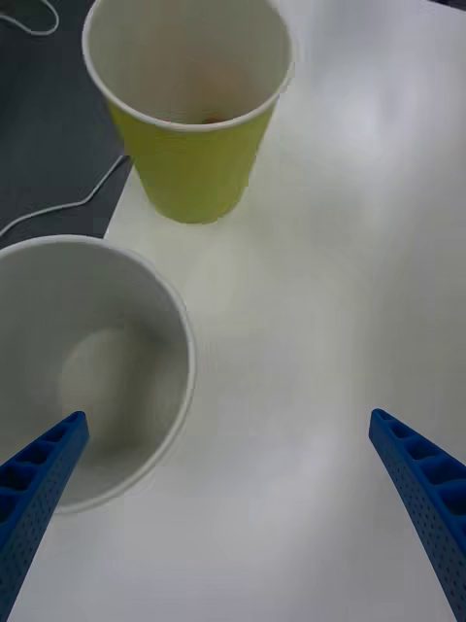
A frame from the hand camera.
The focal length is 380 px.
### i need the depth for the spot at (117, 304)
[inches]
Around 17.3 in.

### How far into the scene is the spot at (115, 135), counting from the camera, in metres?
Depth: 1.500 m.

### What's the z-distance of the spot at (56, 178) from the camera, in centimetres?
Approximately 142.3 cm.

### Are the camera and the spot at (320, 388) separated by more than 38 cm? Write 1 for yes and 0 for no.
1

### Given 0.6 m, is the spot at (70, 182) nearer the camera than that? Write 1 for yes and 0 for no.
0

